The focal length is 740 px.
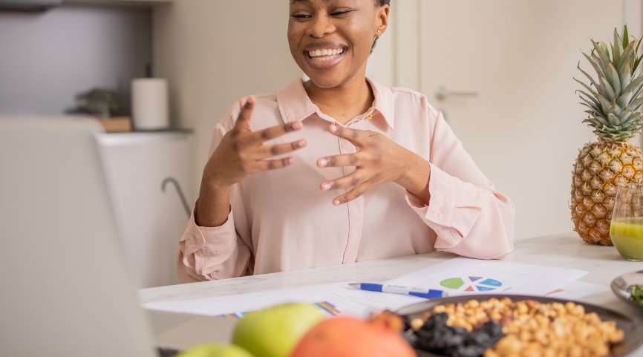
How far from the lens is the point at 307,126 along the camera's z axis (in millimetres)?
1675

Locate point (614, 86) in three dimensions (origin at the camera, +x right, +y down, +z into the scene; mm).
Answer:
(692, -217, 1725)

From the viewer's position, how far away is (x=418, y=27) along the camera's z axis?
11.2 feet

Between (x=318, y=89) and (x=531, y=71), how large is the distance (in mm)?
2221

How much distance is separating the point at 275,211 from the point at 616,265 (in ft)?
2.37

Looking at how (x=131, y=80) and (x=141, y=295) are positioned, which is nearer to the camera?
(x=141, y=295)

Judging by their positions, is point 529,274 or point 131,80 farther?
point 131,80

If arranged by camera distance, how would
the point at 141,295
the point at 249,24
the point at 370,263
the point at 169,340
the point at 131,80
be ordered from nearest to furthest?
the point at 169,340
the point at 141,295
the point at 370,263
the point at 249,24
the point at 131,80

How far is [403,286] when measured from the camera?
126 centimetres

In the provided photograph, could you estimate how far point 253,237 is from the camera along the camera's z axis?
1694 mm

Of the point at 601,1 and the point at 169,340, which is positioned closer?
the point at 169,340

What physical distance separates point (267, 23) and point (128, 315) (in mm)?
2680

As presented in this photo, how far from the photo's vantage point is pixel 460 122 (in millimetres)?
3508

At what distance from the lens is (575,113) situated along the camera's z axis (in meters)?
3.75

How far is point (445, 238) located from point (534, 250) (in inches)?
9.7

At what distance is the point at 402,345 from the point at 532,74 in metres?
3.30

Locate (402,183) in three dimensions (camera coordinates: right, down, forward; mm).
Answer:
(168, 11, 1521)

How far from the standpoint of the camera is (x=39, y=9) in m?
3.57

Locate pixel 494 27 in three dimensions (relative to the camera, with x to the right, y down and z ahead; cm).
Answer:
(84, -73, 354)

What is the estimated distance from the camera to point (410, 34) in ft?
11.1

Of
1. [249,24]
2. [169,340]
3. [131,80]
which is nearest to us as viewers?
[169,340]

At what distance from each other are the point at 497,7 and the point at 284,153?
8.28 feet

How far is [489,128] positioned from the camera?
140 inches
